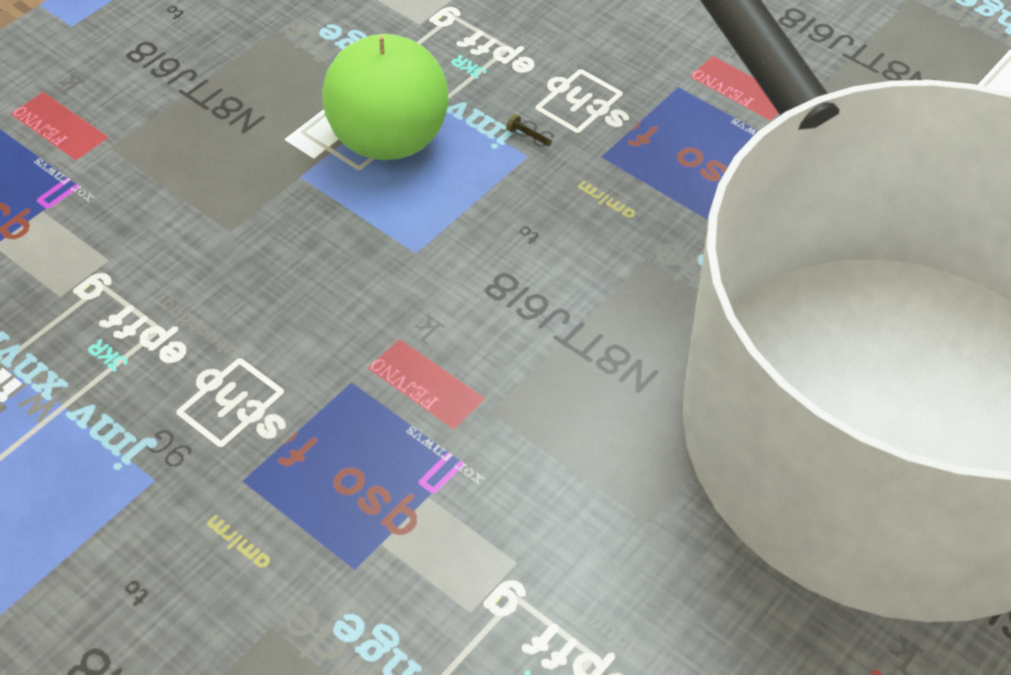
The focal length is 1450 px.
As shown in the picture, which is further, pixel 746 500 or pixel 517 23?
pixel 517 23

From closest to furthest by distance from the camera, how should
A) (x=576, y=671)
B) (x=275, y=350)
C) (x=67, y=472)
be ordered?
(x=576, y=671)
(x=67, y=472)
(x=275, y=350)

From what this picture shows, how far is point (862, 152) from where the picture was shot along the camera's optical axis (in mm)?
647

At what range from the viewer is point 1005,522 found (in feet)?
1.724

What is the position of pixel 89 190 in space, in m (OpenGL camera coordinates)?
(-0.210, 0.074, -0.731)

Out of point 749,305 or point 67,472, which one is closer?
point 67,472

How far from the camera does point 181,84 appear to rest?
779 mm

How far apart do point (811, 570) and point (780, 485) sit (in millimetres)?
48

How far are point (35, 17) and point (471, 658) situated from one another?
45.7cm

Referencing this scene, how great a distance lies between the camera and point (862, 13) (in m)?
0.822

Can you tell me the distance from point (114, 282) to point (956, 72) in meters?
0.460

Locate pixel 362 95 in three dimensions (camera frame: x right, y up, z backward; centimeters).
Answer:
(-6.9, 11.7, -70.3)

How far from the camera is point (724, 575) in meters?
0.605

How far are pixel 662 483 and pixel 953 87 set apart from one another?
0.210 meters

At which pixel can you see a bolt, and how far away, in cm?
(525, 130), 75.3 cm

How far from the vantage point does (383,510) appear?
621 mm

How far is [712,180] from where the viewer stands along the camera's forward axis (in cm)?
74.1

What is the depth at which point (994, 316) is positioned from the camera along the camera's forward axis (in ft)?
2.247
